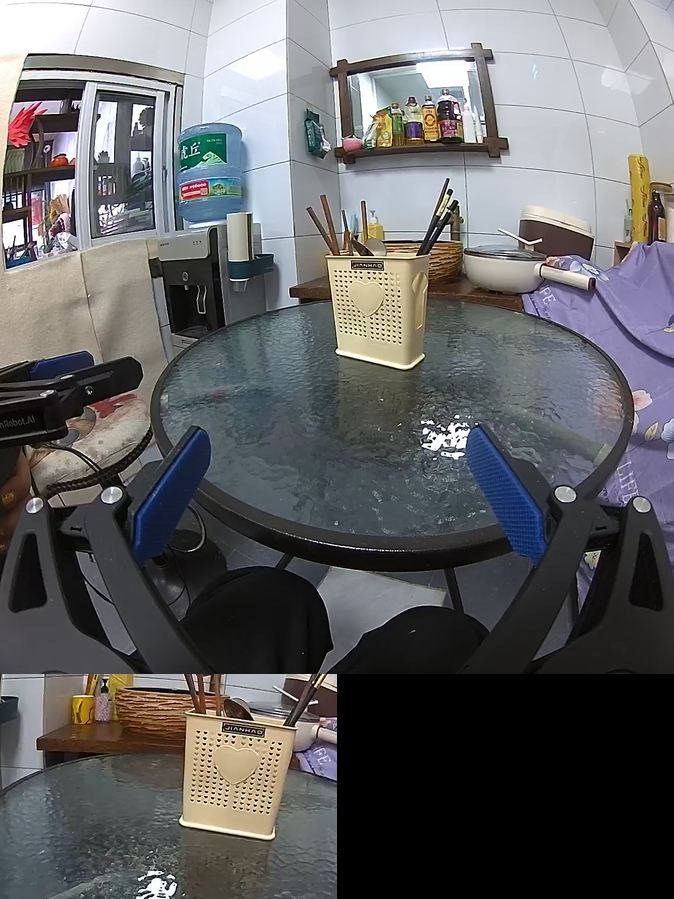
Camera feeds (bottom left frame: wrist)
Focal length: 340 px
How far off is the basket near x=146, y=709 from whoever took this picture? No need to be exact.

964 mm

Tell me the distance between the camera and the cream perforated utensil holder near x=236, y=783. No need to be exact.

438 mm

Edge to edge, how wide is the cream perforated utensil holder near x=236, y=783? No need to be exact.

130 mm

